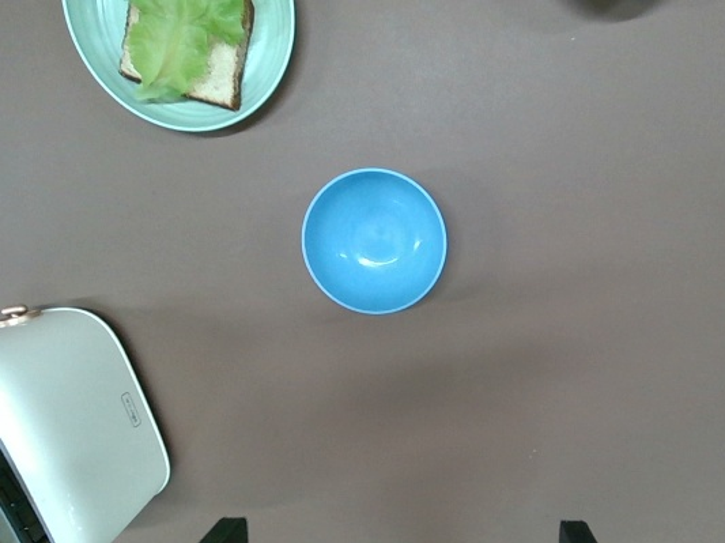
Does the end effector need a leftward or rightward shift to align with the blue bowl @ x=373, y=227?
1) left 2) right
1
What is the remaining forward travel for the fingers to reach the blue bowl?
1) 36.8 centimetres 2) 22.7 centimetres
1
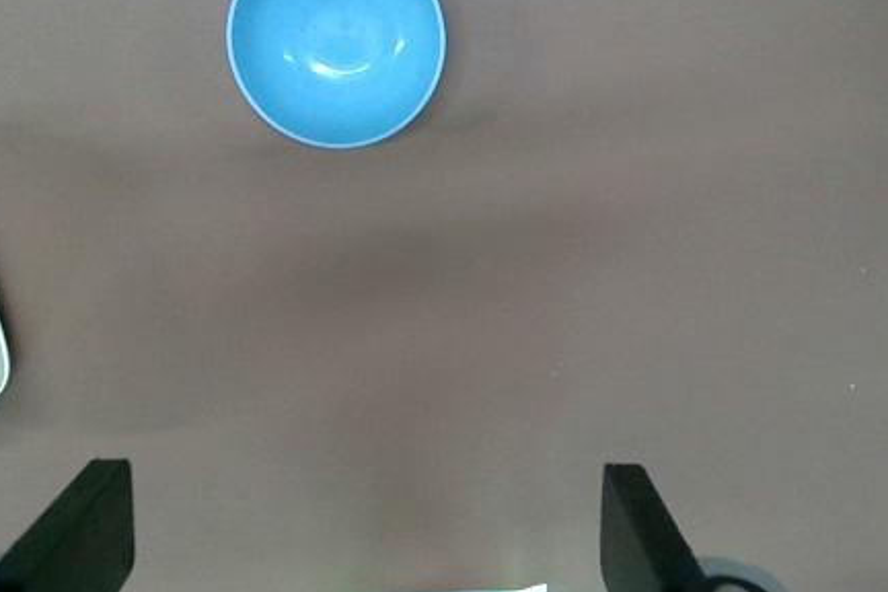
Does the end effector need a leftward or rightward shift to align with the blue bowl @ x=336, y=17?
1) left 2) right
1
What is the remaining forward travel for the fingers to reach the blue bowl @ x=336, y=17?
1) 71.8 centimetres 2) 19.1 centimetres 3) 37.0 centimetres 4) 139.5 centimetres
3
